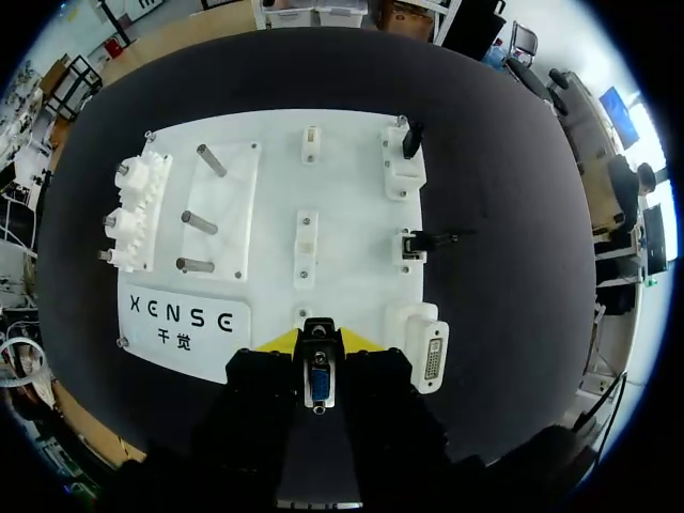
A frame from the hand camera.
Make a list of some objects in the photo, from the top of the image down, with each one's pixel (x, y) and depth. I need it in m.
- black cable connector: [412, 141]; 0.142 m
- metal peg: [202, 150]; 0.128 m
- white board: [330, 165]; 0.181 m
- metal peg: [188, 217]; 0.121 m
- black cable connector: [420, 241]; 0.143 m
- metal peg: [186, 265]; 0.121 m
- white plastic socket mount: [416, 329]; 0.124 m

